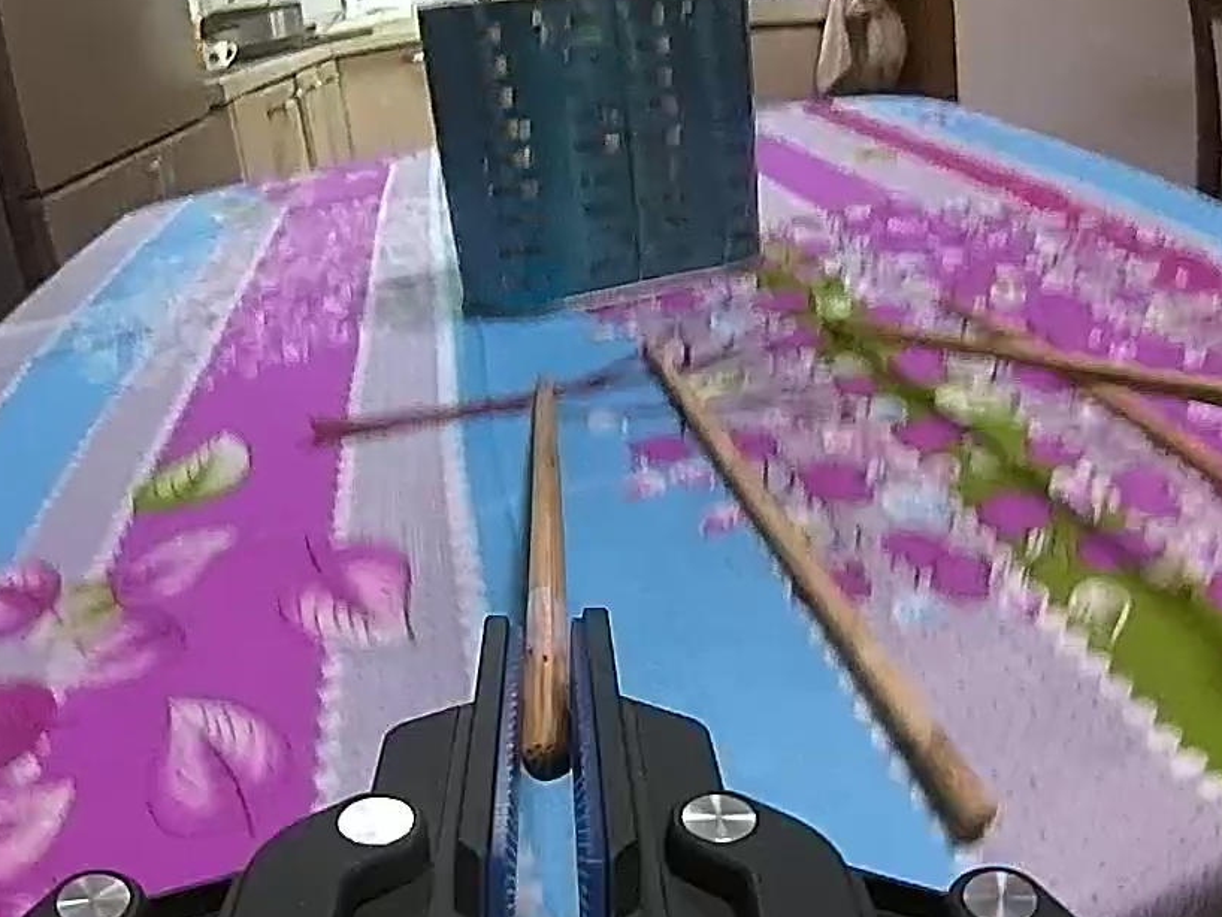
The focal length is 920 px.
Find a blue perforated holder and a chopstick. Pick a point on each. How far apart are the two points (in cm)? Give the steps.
Blue perforated holder: pixel (596, 138), depth ≈ 37.7 cm
Chopstick: pixel (953, 786), depth ≈ 15.0 cm
Difference in the image plane ≈ 19.0 cm
Depth difference = 37.7 - 15.0 = 22.7 cm
Distance = sqrt(difference in the image plane^2 + depth difference^2) = sqrt(19.0^2 + 22.7^2) = 29.6 cm
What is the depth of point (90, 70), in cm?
96.6
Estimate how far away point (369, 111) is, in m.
3.152
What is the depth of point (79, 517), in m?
0.295
